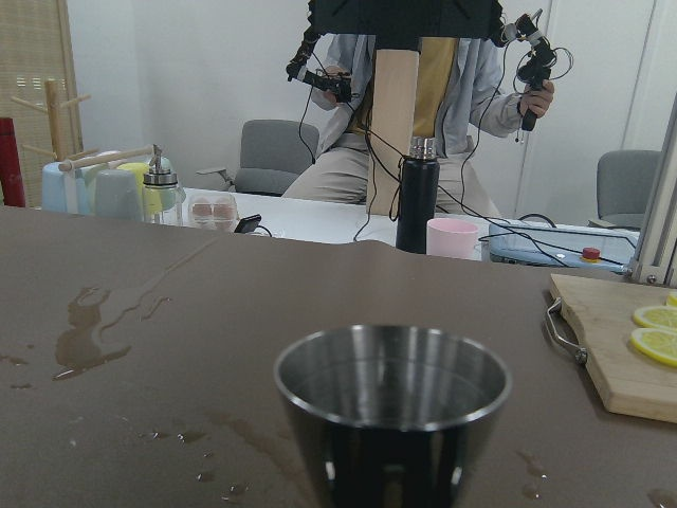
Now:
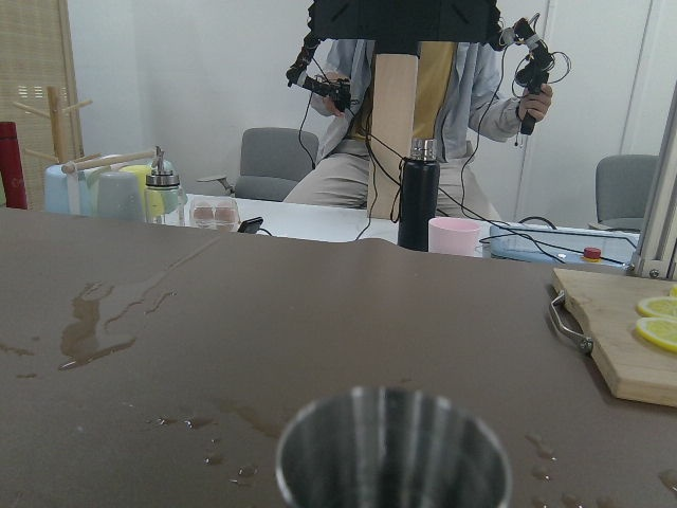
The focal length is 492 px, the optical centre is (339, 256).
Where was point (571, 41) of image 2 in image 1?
[574, 38]
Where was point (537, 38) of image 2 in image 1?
[540, 34]
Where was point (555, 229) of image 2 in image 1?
[555, 227]
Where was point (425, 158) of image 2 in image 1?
[425, 156]
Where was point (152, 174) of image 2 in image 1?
[150, 172]
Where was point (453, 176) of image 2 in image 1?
[453, 171]
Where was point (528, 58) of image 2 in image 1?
[530, 54]
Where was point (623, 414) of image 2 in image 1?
[615, 429]
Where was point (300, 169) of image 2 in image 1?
[301, 162]
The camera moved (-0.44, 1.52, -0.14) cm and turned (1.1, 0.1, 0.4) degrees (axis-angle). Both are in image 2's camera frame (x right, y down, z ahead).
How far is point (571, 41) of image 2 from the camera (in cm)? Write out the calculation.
In image 1: (574, 38)
Lens distortion: small
Corrected for the turn = (574, 38) rotated by (-1.1, -0.1, -0.4) degrees = (570, 48)
Parallax in y = 48 - 41 = 7 px, too small to triangulate
Estimated depth ≈ 222.2 cm
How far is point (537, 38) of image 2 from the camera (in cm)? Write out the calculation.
In image 1: (540, 34)
Lens distortion: small
Corrected for the turn = (540, 34) rotated by (-1.1, -0.1, -0.4) degrees = (536, 44)
Parallax in y = 44 - 38 = 6 px, too small to triangulate
Estimated depth ≈ 111.3 cm
